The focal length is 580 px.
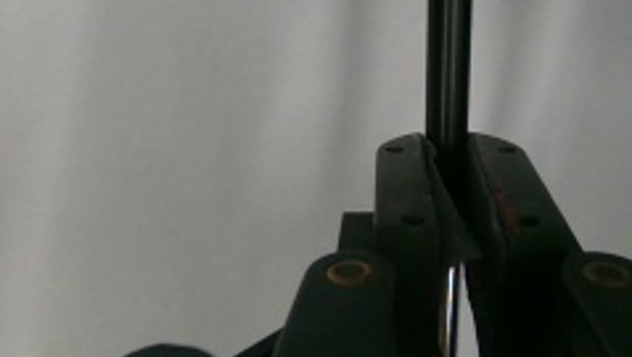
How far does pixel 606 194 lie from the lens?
0.470 ft

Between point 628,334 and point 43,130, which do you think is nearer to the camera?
point 628,334

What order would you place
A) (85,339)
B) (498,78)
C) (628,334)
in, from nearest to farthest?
(628,334), (498,78), (85,339)

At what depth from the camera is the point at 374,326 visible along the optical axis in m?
0.063

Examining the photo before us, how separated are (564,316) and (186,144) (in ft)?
0.358

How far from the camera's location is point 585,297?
6.4cm

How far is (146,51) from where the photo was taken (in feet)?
0.484

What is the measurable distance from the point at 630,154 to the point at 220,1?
11.1cm

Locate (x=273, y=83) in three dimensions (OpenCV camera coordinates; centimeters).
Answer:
(-1.0, -2.4, 14.6)

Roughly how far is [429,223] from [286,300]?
0.298ft

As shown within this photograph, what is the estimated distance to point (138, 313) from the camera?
167 mm

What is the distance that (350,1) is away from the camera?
0.139 meters

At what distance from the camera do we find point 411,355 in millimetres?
78

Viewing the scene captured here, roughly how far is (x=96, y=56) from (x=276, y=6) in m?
0.047

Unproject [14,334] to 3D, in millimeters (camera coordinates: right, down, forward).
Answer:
(-83, 43, 172)

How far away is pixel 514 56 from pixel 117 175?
106 millimetres

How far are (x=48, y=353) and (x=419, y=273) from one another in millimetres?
135

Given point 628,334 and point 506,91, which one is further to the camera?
point 506,91

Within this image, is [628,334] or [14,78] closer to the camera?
[628,334]

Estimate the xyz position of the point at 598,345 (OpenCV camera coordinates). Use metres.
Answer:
(0.030, 0.018, 0.058)

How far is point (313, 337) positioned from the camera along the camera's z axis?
0.063m

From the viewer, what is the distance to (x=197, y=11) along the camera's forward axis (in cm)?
14.3

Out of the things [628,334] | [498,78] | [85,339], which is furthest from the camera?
[85,339]
